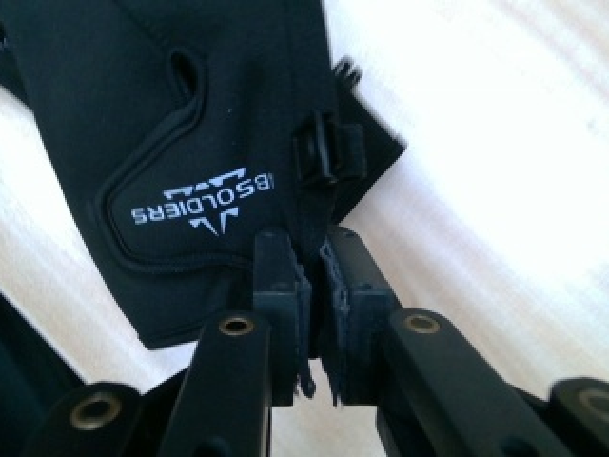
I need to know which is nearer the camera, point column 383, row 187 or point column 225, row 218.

Between point column 383, row 187 and point column 225, row 218, the lens is nearest to point column 225, row 218.

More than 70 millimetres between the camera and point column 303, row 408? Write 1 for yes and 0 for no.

1

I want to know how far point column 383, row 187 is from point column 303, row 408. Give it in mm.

The straight-line distance between point column 383, row 187 and point column 303, row 408 is 95 millimetres.

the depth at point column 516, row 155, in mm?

The estimated depth of point column 516, row 155 from the camera is 174 millimetres.

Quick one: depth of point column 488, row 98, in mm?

The distance from the camera to point column 488, row 98 is 175 millimetres.

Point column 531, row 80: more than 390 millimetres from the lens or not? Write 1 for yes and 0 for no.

0

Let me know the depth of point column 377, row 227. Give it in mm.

From the viewpoint of this photo, point column 377, row 227 is 172 millimetres away.

